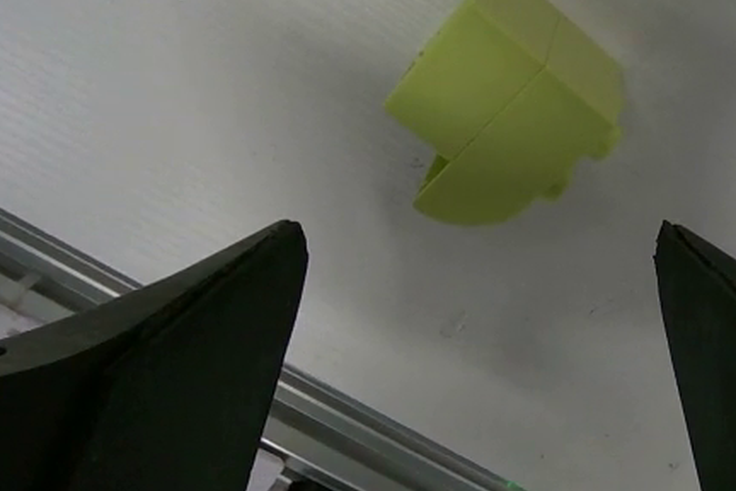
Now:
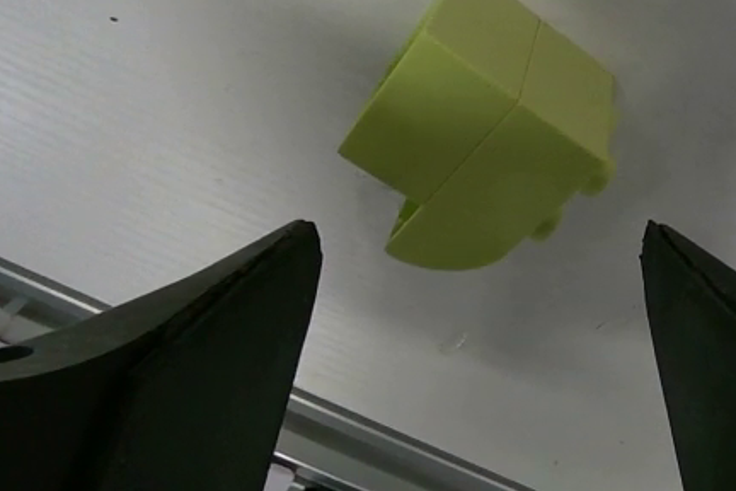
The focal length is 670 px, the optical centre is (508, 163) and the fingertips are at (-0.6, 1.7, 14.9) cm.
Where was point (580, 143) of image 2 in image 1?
[593, 107]
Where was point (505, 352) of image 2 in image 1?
[502, 335]
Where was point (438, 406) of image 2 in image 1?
[432, 393]
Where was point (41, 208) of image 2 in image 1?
[78, 179]
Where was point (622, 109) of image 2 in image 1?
[627, 97]
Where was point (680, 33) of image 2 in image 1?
[680, 32]
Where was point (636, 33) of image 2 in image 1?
[642, 30]
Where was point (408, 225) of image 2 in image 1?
[435, 182]
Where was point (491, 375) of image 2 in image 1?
[487, 360]
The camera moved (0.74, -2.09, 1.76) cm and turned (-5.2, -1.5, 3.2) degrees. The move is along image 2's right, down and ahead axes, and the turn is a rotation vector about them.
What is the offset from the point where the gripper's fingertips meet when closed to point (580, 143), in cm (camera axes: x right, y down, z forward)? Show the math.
In image 1: (593, 107)
Lens distortion: small
Without the rotation = (593, 107) rotated by (5.2, 1.5, -3.2) degrees = (607, 40)
Parallax in y = 40 - 143 = -103 px
Pixels from centre = 40 - 163 = -123 px
Depth = (focal length * move down - pixels from centre * move ahead) / parallax = (670 * (-2.09) - (-123) * 1.76) / (-103) = (-1400.3 - (-216.48)) / (-103) = -1183.82 / (-103) = 11.5 cm
Right of the camera = (x - centre x) * depth / focal length = (580 - 508) * 11.5 / 670 = 1.2 cm
Down from the camera = (y - centre y) * depth / focal length = (143 - 163) * 11.5 / 670 = -0.3 cm
From the fingertips = (right, down, depth) - fingertips = (1.2, -0.3, 11.5) - (-0.6, 1.7, 14.9) = (1.8, -2.0, -3.4) cm
Between the fingers? no
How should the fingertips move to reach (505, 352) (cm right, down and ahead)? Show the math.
In image 1: (502, 335)
Lens distortion: small
Without the rotation = (502, 335) rotated by (5.2, 1.5, -3.2) degrees = (527, 271)
Parallax in y = 271 - 352 = -81 px
Pixels from centre = 271 - 163 = 108 px
Depth = (focal length * move down - pixels from centre * move ahead) / parallax = (670 * (-2.09) - 108 * 1.76) / (-81) = (-1400.3 - 190.08) / (-81) = -1590.38 / (-81) = 19.6 cm
Right of the camera = (x - centre x) * depth / focal length = (505 - 508) * 19.6 / 670 = -0.1 cm
Down from the camera = (y - centre y) * depth / focal length = (352 - 163) * 19.6 / 670 = 5.5 cm
From the fingertips = (right, down, depth) - fingertips = (-0.1, 5.5, 19.6) - (-0.6, 1.7, 14.9) = (0.5, 3.8, 4.7) cm
Between the fingers? no
